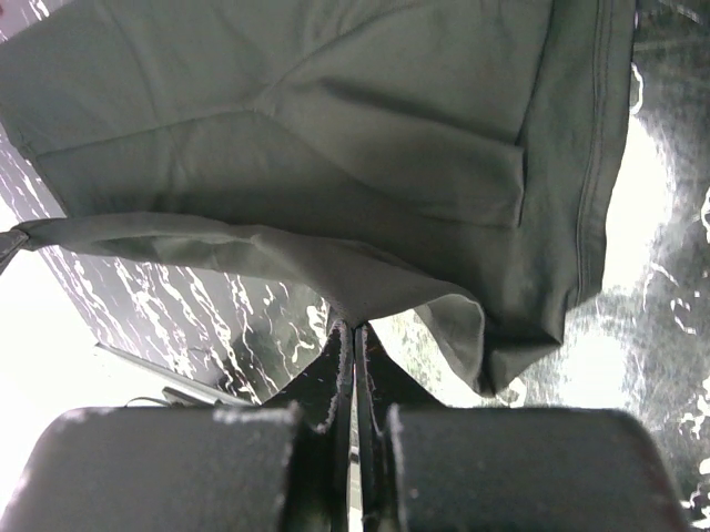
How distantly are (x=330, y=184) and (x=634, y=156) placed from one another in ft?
0.59

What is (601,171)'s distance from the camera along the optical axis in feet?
0.70

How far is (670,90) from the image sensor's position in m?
0.18

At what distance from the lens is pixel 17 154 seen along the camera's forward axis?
51.5 centimetres

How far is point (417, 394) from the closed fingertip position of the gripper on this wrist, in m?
0.07

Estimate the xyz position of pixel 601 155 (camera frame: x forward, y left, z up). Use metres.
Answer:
(0.209, -0.118, 0.056)

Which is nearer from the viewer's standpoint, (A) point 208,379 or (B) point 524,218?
(B) point 524,218

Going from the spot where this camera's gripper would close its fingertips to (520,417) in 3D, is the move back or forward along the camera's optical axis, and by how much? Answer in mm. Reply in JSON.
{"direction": "back", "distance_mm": 116}

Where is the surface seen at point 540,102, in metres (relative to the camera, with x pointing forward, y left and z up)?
(0.210, -0.088, 0.082)

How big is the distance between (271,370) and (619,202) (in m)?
0.40

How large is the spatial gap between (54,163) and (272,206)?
1.021ft

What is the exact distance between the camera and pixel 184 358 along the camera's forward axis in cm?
61.1

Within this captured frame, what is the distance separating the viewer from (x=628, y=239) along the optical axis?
0.23 meters

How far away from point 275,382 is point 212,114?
12.44 inches

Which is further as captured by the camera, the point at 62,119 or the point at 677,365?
the point at 62,119

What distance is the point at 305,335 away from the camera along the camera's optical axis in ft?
1.40

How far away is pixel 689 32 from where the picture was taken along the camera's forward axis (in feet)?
0.56

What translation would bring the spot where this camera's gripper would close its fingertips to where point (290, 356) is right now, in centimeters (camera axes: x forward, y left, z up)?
(31.3, 7.2, -7.2)

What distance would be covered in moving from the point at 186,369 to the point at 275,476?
0.66 metres

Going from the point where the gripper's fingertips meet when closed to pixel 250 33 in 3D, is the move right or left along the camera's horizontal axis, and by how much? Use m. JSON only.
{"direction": "left", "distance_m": 0.066}

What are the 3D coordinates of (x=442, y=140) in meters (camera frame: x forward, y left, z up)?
(0.245, -0.047, 0.074)

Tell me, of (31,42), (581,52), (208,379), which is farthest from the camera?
(208,379)

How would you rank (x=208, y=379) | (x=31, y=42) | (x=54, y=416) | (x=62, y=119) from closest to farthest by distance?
(x=31, y=42) → (x=62, y=119) → (x=208, y=379) → (x=54, y=416)

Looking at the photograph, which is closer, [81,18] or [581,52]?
[581,52]

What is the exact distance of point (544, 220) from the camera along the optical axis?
0.24 meters

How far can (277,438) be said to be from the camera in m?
0.03

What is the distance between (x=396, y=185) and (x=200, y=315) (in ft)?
1.10
